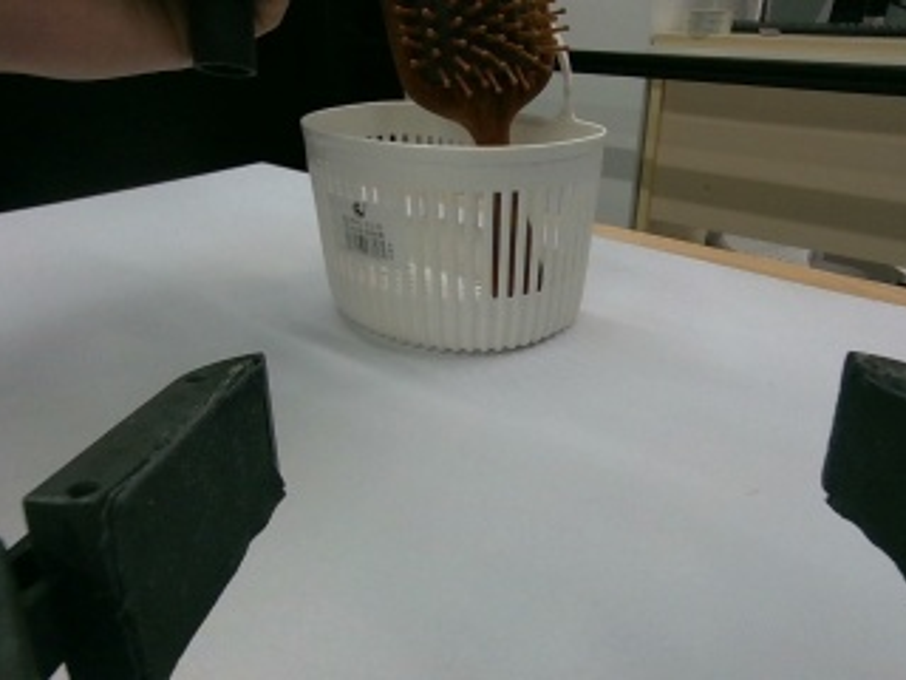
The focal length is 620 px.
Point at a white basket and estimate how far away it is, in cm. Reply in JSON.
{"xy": [454, 219], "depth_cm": 27.3}
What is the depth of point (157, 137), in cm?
103.0
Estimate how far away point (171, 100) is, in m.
1.039
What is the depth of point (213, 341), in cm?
31.6
